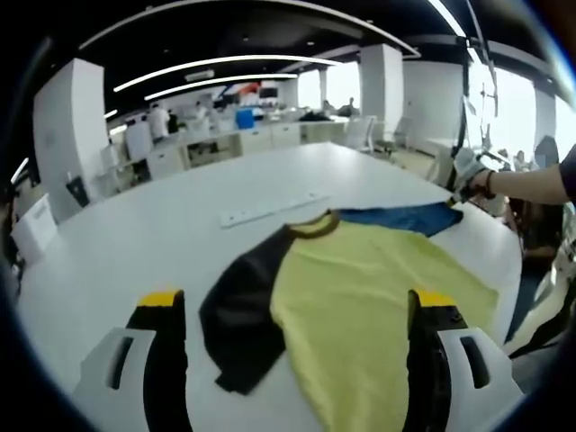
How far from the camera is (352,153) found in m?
0.929

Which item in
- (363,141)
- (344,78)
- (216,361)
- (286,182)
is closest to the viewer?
(216,361)

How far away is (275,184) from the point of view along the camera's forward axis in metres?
0.611

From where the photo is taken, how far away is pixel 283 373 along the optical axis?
0.164 metres

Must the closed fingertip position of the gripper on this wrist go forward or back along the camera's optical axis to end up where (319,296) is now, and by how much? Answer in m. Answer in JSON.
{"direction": "forward", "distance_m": 0.136}

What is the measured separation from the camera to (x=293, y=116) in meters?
2.707

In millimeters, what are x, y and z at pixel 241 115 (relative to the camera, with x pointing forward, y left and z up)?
(2080, 656, 1184)

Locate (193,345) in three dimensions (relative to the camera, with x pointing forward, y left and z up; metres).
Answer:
(0.187, 0.138, -0.182)

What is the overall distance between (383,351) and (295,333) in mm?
118

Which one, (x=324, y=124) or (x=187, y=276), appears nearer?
(x=187, y=276)

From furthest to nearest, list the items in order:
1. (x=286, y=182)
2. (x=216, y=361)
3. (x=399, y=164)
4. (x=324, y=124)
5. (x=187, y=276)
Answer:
(x=399, y=164) > (x=324, y=124) > (x=286, y=182) > (x=187, y=276) > (x=216, y=361)

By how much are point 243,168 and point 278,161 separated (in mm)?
160

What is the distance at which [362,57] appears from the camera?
3284 mm

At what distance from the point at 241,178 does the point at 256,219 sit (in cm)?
29.0

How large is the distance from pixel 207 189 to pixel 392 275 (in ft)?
1.985

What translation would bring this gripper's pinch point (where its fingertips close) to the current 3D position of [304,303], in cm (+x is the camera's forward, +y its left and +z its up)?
(12.7, -1.6, -8.1)

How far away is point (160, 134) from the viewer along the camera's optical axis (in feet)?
9.866

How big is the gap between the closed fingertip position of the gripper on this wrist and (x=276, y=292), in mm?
162

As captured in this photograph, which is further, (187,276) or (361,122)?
(361,122)

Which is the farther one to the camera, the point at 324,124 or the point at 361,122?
the point at 324,124

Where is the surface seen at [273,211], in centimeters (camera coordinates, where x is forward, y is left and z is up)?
(47.5, 5.4, 0.2)

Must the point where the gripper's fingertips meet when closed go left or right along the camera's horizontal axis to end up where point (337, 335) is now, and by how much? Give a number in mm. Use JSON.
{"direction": "right", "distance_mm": 57}

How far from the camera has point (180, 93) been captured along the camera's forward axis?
4877 millimetres

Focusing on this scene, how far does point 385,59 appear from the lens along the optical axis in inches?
110.88

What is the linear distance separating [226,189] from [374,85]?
4.507 meters

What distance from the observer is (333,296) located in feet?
0.847

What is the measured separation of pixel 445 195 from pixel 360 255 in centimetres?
47.0
